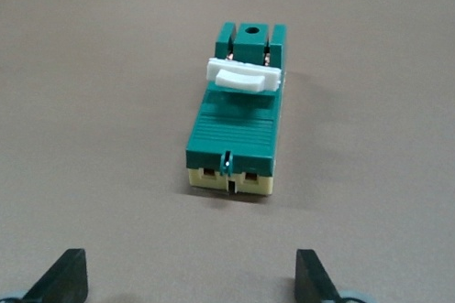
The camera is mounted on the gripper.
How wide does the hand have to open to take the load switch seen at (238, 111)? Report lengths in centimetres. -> I'd estimate 4.3 centimetres.
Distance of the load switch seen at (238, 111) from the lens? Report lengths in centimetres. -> The depth is 19.1 centimetres.
